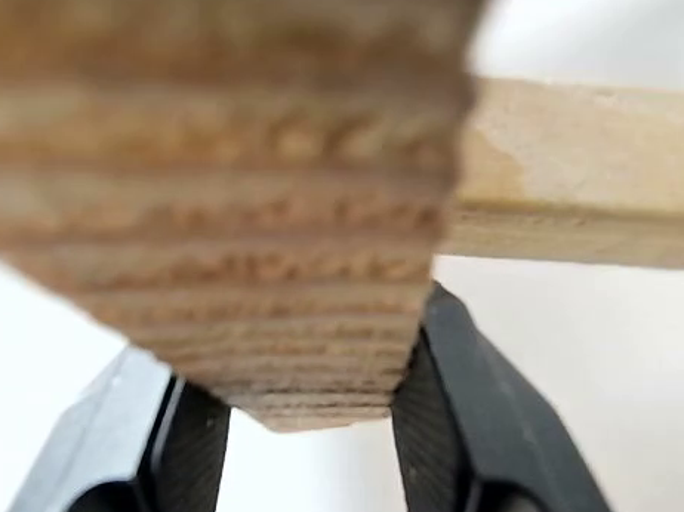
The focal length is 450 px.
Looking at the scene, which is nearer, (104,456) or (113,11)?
(113,11)

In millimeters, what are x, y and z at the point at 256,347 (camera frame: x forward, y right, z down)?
(63, -12, 13)

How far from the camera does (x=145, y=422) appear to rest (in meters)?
0.059

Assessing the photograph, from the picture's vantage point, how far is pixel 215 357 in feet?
0.207

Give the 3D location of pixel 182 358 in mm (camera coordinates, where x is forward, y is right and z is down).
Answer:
(63, -23, 15)

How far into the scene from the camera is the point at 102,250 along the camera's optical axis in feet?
0.157

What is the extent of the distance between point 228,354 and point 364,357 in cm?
2.0

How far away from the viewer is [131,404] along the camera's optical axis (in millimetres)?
61

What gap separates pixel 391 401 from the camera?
0.267 feet

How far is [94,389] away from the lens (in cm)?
6.3

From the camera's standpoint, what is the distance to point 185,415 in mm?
64

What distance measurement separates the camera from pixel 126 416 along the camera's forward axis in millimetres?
60

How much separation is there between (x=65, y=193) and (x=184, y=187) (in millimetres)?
11

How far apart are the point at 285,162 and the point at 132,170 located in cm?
1.3

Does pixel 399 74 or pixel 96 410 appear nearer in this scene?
pixel 399 74

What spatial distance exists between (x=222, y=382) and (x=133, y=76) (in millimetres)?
48

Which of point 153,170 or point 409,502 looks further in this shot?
point 409,502
